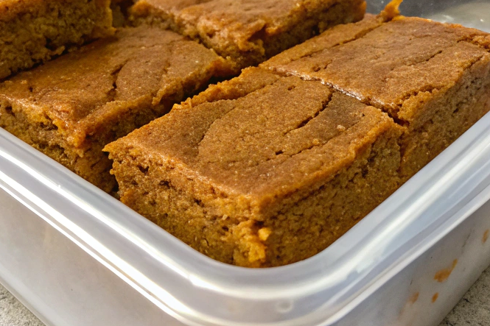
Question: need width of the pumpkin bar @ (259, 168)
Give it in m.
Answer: 0.046 m

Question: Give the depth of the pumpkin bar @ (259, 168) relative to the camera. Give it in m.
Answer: 0.252 m

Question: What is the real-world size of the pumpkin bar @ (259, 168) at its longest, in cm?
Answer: 6.6 cm

